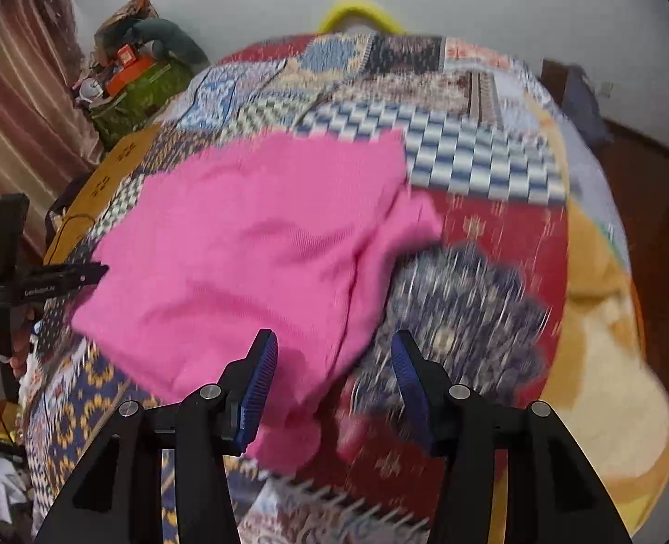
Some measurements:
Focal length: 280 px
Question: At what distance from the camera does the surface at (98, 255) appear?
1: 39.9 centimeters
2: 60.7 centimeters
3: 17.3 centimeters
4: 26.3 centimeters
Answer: 4

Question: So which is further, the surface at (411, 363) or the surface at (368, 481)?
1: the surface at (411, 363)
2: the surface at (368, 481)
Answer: 2

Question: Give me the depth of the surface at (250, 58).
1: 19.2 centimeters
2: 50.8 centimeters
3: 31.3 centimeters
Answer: 2

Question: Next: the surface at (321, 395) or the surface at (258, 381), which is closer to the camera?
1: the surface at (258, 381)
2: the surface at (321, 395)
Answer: 1

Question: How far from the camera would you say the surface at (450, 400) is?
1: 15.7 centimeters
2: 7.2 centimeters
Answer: 2

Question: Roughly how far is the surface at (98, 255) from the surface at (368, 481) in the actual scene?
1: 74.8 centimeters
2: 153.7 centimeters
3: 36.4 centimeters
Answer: 3

